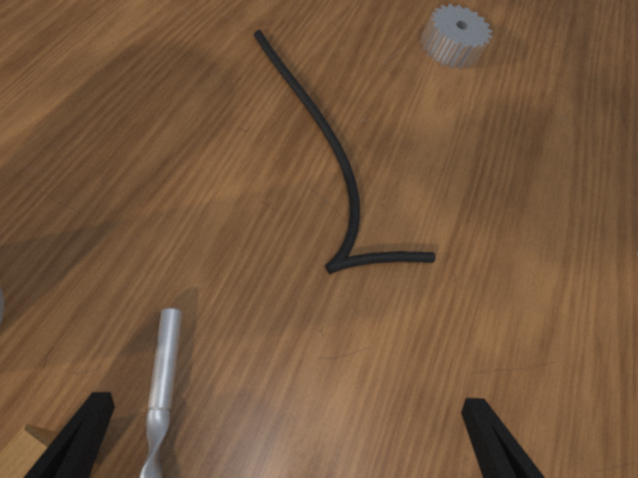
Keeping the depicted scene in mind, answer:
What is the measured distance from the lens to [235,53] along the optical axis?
295 millimetres

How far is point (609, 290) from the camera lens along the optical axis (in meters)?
0.268

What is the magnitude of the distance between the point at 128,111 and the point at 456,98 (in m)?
0.220

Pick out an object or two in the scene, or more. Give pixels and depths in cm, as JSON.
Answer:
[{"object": "gear", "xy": [456, 37], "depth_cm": 31.9}]

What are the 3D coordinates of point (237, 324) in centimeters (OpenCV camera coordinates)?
(-3.9, 4.1, 21.0)

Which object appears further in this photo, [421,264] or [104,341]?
[421,264]

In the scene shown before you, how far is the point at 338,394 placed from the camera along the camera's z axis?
0.675ft

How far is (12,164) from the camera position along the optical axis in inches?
8.74

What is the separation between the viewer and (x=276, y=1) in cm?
32.9

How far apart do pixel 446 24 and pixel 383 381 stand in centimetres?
25.4

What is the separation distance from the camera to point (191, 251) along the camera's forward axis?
22.2 centimetres

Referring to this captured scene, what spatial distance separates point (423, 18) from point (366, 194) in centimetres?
18.2

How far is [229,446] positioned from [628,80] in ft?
1.312

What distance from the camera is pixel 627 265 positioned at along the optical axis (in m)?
0.280

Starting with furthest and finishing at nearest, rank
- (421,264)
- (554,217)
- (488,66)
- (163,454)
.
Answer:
1. (488,66)
2. (554,217)
3. (421,264)
4. (163,454)

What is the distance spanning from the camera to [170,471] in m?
0.176

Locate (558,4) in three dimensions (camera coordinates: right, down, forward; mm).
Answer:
(208, -205, 404)

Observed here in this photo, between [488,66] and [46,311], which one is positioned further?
[488,66]
